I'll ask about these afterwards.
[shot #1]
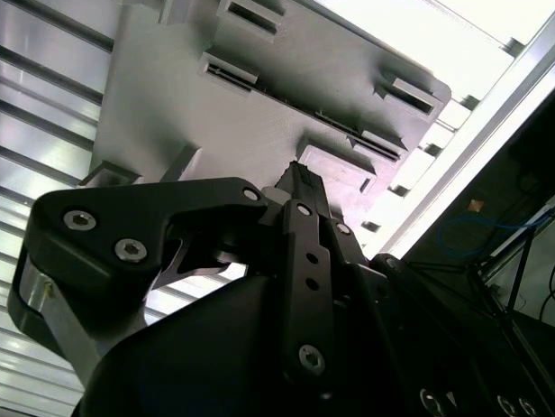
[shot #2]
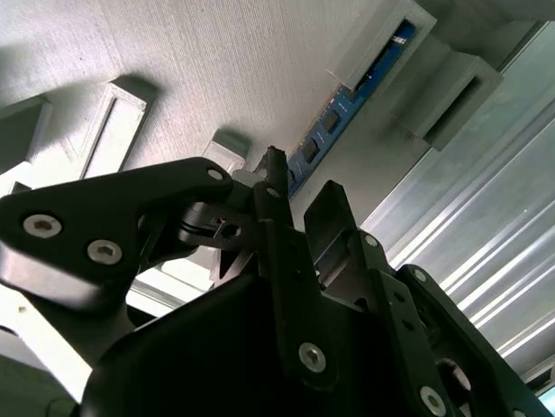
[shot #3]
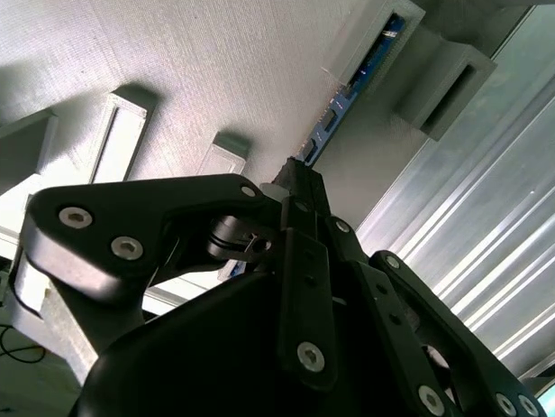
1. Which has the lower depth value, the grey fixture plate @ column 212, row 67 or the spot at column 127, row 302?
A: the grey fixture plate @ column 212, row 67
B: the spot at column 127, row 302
B: the spot at column 127, row 302
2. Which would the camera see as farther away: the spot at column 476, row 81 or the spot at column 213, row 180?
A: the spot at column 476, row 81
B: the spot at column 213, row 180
A: the spot at column 476, row 81
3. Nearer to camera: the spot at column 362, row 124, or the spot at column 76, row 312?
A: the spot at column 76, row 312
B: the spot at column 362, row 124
A: the spot at column 76, row 312
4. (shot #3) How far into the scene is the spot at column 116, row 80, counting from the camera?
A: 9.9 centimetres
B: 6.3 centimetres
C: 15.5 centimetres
C: 15.5 centimetres
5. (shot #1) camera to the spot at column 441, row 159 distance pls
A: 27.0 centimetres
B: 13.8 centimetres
A: 27.0 centimetres
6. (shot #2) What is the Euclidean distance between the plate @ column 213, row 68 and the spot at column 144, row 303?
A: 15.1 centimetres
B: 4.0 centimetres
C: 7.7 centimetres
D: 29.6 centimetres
A: 15.1 centimetres
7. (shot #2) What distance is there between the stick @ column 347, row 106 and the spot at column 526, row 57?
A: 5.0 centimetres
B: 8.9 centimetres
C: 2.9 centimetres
B: 8.9 centimetres
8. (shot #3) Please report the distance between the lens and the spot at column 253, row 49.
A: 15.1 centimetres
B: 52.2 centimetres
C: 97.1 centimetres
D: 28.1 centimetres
A: 15.1 centimetres
